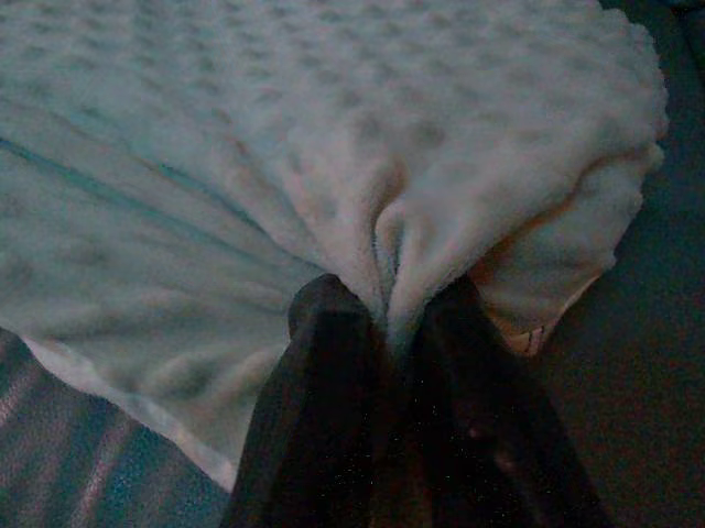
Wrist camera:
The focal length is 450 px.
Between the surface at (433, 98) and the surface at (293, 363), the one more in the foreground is the surface at (293, 363).
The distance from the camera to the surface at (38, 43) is 15.3 centimetres.
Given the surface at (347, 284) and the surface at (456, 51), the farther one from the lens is the surface at (456, 51).
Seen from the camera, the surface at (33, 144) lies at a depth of 12.3 centimetres.
